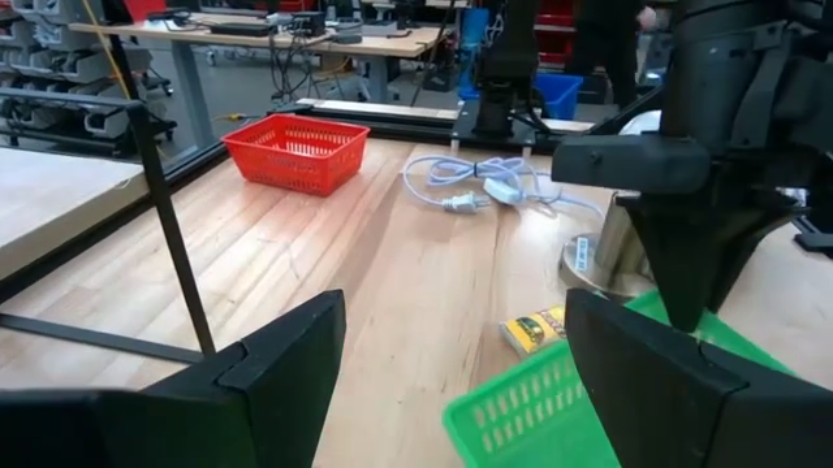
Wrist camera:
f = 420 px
How far is the green basket at (522, 423) laterally from where the fingertips are?
A: 48 millimeters to the right
B: 48 millimeters to the left
Answer: A: 48 millimeters to the right
Tell me how the hand must move, in its own frame, to be at the black frame rail at (33, 325).
A: 311 millimeters to the left, 119 millimeters up, 184 millimeters forward
B: 311 millimeters to the right, 119 millimeters up, 184 millimeters forward
C: 311 millimeters to the left, 119 millimeters down, 184 millimeters forward
D: 311 millimeters to the right, 119 millimeters down, 184 millimeters forward
Answer: C: 311 millimeters to the left, 119 millimeters down, 184 millimeters forward
How far does the hand need to go straight ahead to be even with the small yellow packet at (534, 330)?
A: 710 millimeters
B: 82 millimeters
C: 168 millimeters
D: 345 millimeters
Answer: C: 168 millimeters
how far sideways is the small yellow packet at (534, 330) from the tool tip
A: 72 millimeters to the right
B: 72 millimeters to the left
Answer: A: 72 millimeters to the right
